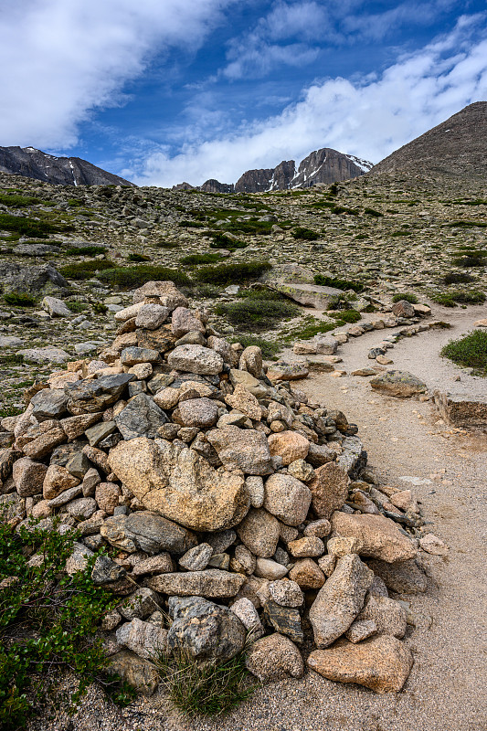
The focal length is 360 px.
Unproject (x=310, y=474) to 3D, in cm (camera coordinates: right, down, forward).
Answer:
(106, 174, 574)

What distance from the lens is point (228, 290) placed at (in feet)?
88.4

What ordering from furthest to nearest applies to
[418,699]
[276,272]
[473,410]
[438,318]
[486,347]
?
[276,272], [438,318], [486,347], [473,410], [418,699]

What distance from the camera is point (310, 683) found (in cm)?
407

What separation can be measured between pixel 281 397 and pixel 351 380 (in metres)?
7.43

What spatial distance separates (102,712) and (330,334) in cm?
1872

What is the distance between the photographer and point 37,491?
5.62 meters

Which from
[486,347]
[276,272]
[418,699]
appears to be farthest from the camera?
[276,272]

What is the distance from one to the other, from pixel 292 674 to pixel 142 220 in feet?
147

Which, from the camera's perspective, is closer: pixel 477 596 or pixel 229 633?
pixel 229 633

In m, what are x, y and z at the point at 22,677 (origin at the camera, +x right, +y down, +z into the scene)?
(-2.09, 2.94, 3.39)

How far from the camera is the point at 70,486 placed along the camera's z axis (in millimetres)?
5418

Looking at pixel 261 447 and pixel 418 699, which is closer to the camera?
pixel 418 699

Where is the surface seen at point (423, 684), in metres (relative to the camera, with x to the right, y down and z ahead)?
(2.06, 3.66, 4.12)

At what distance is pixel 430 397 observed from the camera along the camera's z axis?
12.7m

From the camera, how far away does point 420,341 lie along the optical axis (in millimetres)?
19297

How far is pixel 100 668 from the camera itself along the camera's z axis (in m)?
3.68

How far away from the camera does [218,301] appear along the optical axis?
82.1ft

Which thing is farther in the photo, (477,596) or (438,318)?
(438,318)

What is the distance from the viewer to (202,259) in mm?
32125

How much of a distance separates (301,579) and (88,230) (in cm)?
3969

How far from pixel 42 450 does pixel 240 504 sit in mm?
3330

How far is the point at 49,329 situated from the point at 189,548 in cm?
1400
